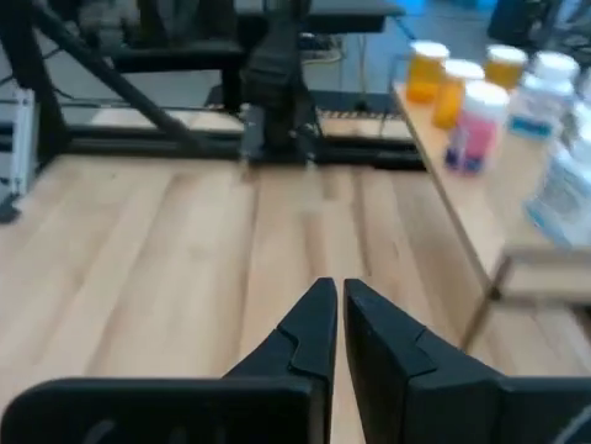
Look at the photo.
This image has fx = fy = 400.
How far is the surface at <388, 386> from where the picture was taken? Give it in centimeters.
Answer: approx. 6.6 cm
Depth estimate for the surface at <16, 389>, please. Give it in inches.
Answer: approx. 14.0 in
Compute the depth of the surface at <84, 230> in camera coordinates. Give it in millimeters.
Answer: approx. 522 mm
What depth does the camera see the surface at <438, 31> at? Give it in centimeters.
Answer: approx. 368.3 cm
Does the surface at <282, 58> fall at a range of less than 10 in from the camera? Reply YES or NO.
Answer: NO
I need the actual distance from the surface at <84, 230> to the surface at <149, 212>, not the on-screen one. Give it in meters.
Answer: approx. 0.083 m
